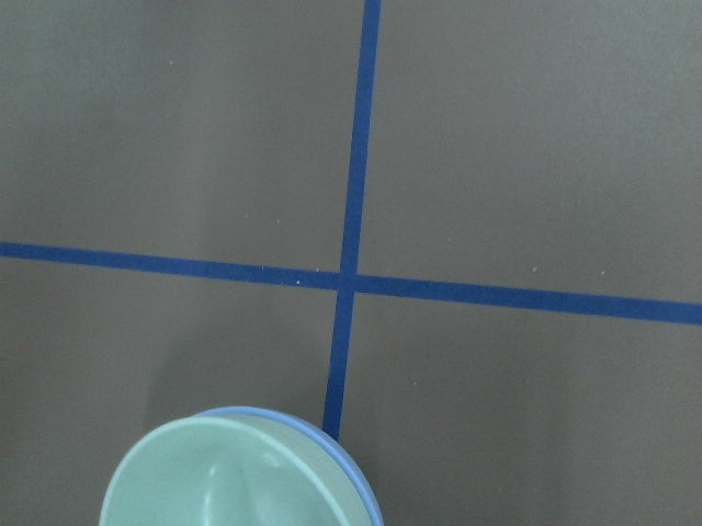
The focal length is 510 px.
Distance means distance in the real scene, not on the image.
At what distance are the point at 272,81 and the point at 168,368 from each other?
0.181m

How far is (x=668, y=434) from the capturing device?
0.235 meters

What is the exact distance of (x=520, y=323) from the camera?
25.6 cm

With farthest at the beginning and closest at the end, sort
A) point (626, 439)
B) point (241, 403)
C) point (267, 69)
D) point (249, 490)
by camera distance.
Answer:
point (267, 69)
point (241, 403)
point (249, 490)
point (626, 439)

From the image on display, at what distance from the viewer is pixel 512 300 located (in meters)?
0.258

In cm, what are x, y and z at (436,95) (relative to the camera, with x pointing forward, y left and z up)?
(27.9, -4.7, 9.1)

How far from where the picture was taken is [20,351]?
32.3 cm

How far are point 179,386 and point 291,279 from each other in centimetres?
9.1

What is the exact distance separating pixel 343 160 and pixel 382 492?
180mm

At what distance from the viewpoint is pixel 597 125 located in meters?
0.258

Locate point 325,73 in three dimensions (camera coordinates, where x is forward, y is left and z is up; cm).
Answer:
(29.6, 1.5, 11.0)

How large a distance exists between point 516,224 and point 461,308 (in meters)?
0.052

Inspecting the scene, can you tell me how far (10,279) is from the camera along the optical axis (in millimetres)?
331

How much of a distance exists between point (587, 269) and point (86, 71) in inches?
13.11

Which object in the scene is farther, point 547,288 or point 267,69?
point 267,69

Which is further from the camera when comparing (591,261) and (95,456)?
(95,456)

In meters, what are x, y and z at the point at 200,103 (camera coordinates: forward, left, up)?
(0.313, 0.093, 0.098)

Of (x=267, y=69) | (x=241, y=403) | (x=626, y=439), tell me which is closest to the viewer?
(x=626, y=439)

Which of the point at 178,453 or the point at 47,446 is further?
the point at 47,446

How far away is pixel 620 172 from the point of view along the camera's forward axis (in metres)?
0.253

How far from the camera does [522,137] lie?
0.266m

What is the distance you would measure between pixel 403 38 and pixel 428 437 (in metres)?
0.219

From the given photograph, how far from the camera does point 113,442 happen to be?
299 millimetres
